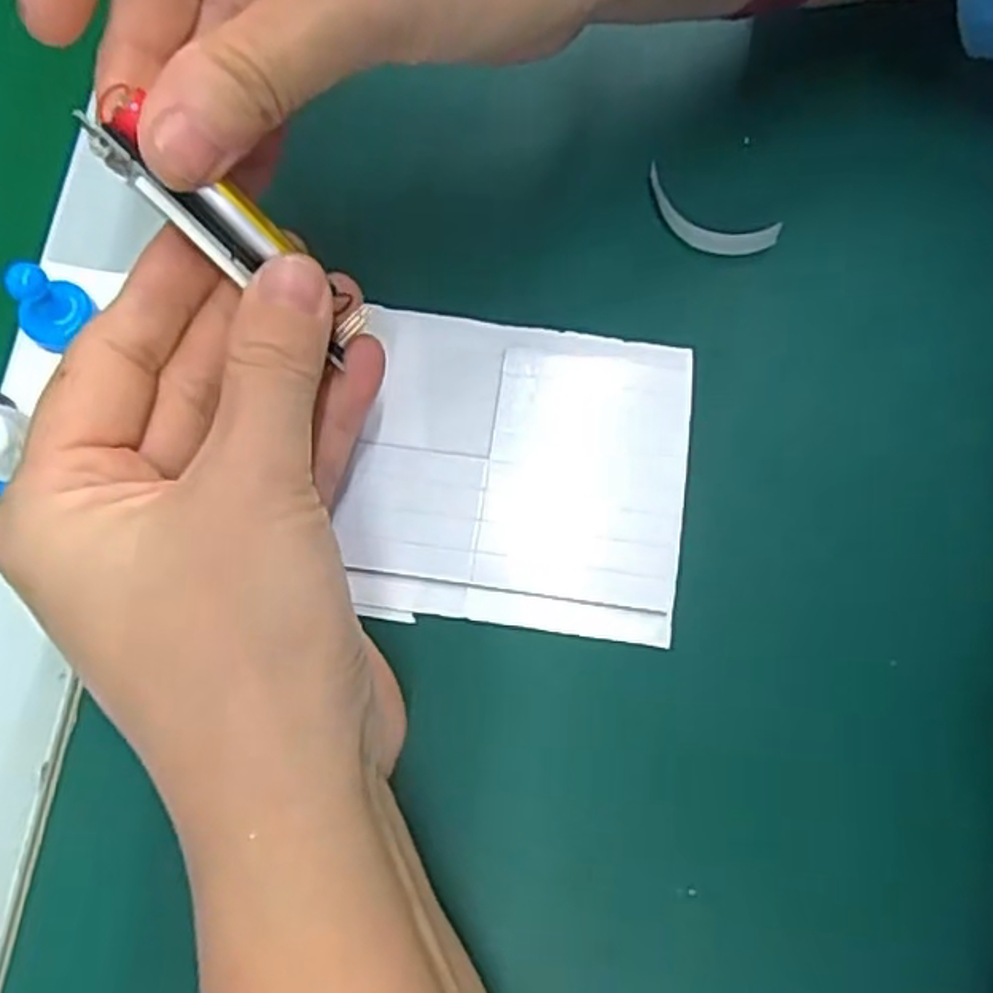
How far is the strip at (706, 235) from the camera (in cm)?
25.3
